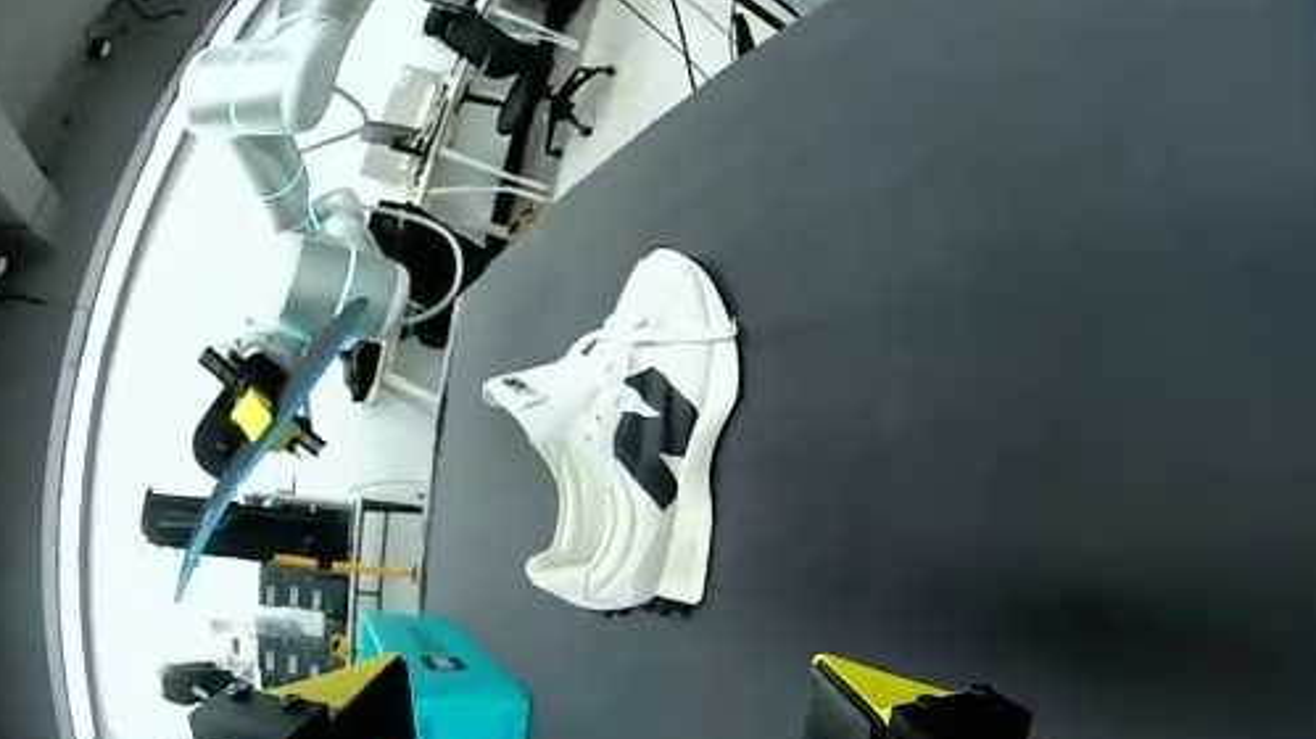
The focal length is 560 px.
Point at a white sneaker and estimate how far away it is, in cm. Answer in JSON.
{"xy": [626, 415], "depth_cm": 38.8}
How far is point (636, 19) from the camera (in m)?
2.528
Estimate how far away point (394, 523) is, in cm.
320.3
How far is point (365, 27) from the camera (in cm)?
305.5
